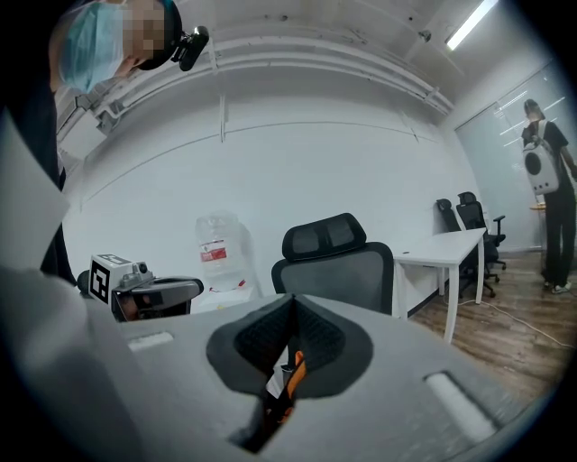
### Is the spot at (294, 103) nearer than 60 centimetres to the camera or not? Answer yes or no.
No.

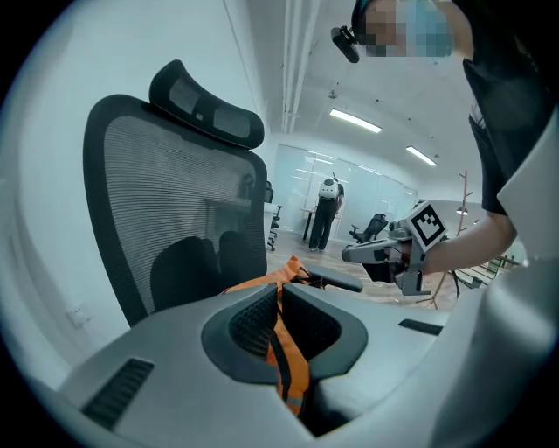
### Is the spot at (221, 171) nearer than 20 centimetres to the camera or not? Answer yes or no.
No.

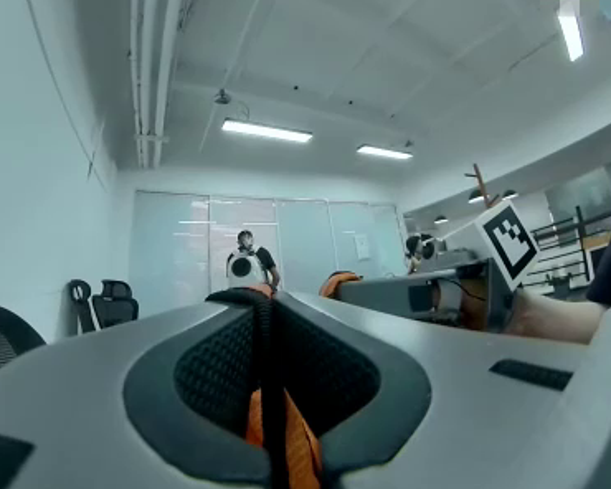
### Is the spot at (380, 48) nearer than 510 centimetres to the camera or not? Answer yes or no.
Yes.

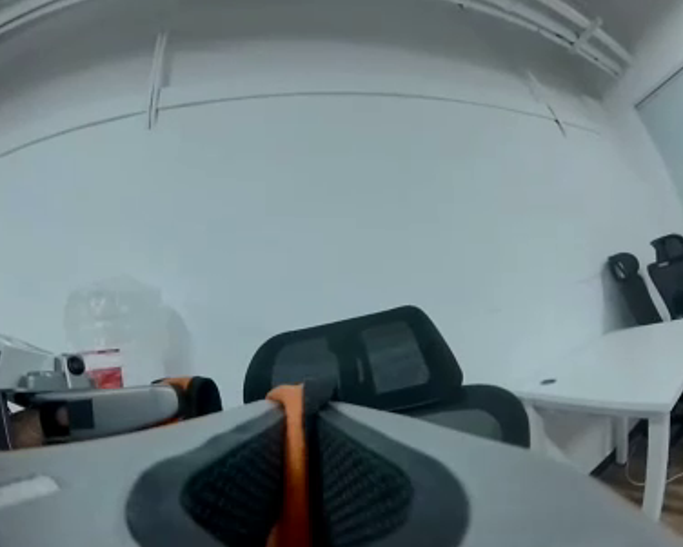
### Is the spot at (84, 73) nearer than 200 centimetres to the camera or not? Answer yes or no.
Yes.

